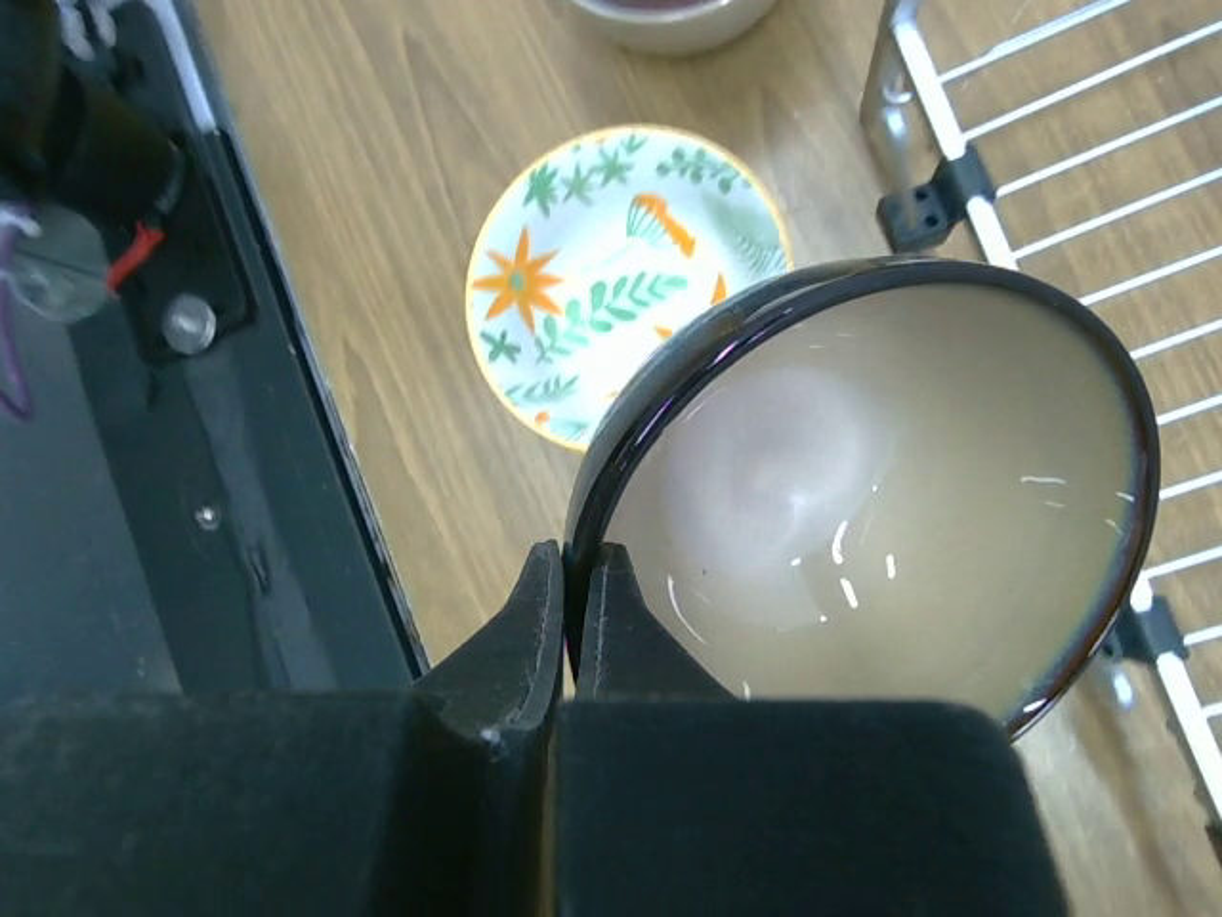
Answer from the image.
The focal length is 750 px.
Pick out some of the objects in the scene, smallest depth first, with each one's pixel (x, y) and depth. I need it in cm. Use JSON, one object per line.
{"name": "white metal dish rack", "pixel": [904, 81], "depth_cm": 26.2}
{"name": "white floral plate", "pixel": [617, 237], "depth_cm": 31.5}

